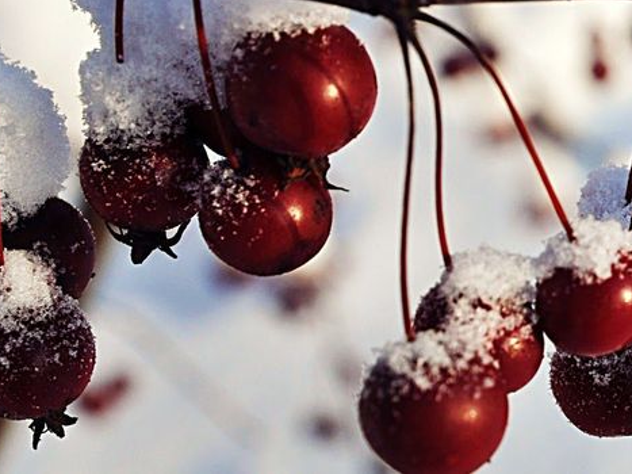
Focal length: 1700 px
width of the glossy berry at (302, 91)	1.3 cm
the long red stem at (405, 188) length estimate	2.6 cm
